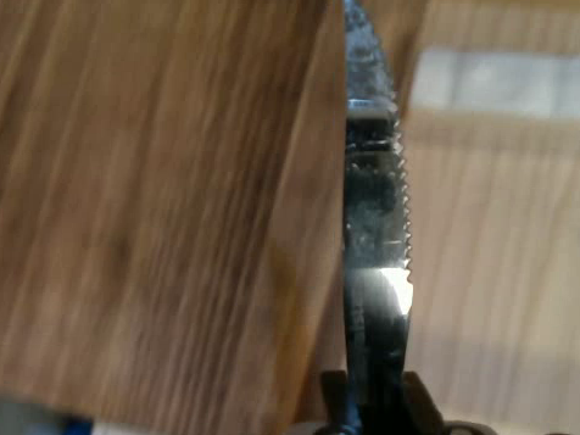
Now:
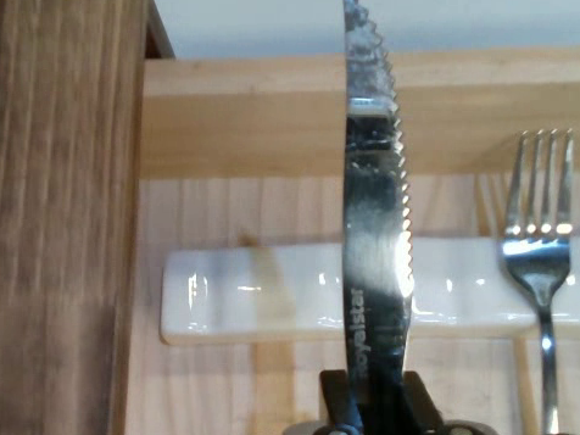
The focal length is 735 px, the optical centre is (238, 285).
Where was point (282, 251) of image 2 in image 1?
[507, 62]
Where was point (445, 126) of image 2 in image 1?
out of view
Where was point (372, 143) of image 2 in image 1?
moved
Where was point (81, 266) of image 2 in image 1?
[389, 11]
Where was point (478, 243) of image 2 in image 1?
out of view
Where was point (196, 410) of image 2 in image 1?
[417, 171]
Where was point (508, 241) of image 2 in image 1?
out of view
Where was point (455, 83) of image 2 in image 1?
out of view
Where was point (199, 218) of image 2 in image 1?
[443, 35]
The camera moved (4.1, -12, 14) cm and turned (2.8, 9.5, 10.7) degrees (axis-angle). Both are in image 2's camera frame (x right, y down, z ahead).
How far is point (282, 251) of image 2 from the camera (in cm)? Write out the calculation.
In image 1: (507, 62)
Lens distortion: small
Without the rotation = (507, 62) rotated by (-2.8, -9.5, -10.7) degrees = (334, 76)
Disparity in y = 76 - 251 = -175 px
Pixels from centre = 76 - 285 = -209 px
Depth = (focal length × move down - pixels from centre × move ahead) / disparity = (735 × (-12) - (-209) × 14) / (-175) = (-8820 - (-2926)) / (-175) = -5894 / (-175) = 33.7 cm
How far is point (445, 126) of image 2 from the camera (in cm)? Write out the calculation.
In image 1: out of view, so can't triangulate
Depth ≈ 30.7 cm
